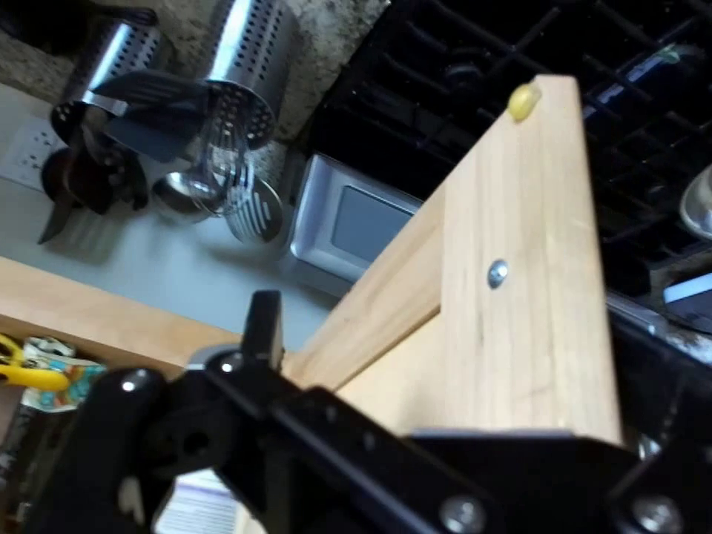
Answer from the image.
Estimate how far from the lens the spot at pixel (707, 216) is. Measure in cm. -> 89.0 cm
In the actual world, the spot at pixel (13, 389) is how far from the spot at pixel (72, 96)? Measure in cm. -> 38.1 cm
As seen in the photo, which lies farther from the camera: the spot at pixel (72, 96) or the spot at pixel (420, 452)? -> The spot at pixel (72, 96)
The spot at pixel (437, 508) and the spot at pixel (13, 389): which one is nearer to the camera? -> The spot at pixel (437, 508)
